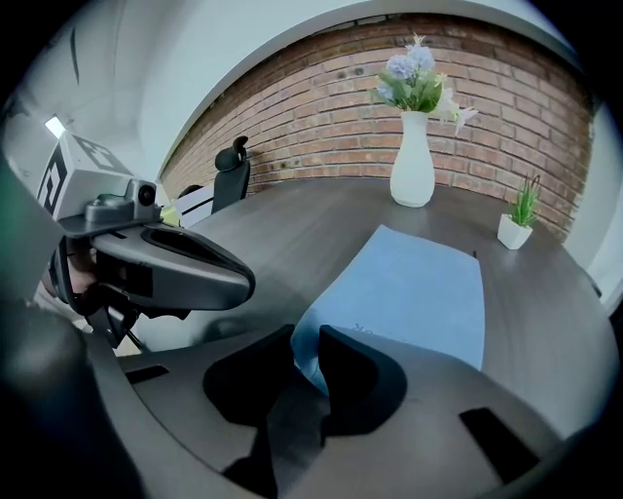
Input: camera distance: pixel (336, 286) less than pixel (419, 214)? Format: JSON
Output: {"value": true}
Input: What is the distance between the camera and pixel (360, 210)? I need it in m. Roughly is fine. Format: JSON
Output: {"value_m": 0.31}
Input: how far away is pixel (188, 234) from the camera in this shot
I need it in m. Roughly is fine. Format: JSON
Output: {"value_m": 0.10}
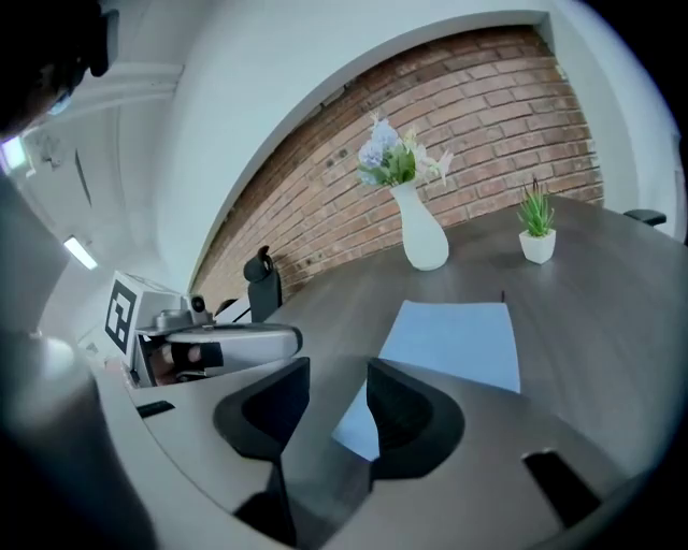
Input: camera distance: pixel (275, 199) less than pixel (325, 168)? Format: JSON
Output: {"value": false}
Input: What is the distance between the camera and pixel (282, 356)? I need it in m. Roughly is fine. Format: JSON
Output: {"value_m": 0.12}
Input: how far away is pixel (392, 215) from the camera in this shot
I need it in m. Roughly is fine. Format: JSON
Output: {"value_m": 0.62}
